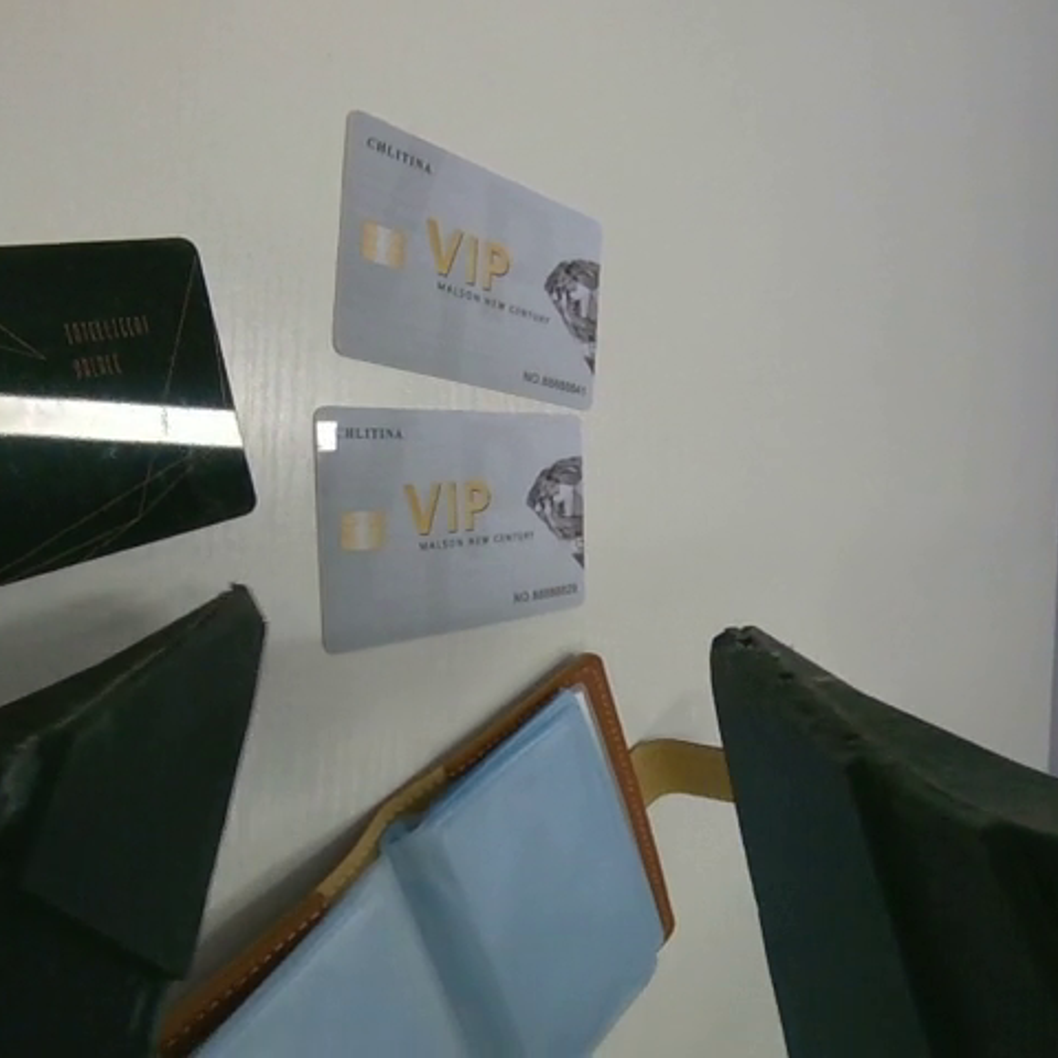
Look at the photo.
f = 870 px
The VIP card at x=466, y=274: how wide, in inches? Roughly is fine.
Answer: 2 in.
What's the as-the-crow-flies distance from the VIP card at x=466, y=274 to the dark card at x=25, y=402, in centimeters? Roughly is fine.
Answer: 11 cm.
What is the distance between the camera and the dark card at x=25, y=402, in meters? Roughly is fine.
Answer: 0.14 m.
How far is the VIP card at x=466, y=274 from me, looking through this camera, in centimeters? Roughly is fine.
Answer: 21 cm.
